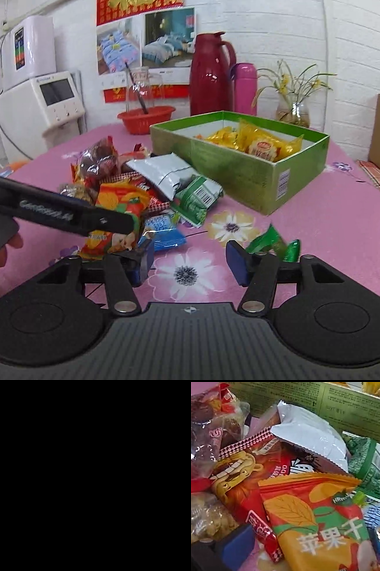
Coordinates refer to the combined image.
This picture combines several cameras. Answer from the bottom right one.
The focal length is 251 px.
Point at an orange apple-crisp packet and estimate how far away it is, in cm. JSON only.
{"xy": [327, 531], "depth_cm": 15.7}
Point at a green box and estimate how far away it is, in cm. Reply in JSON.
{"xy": [350, 406], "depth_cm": 26.1}
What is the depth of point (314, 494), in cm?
17.3
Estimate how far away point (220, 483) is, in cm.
17.9
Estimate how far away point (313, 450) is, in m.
0.19
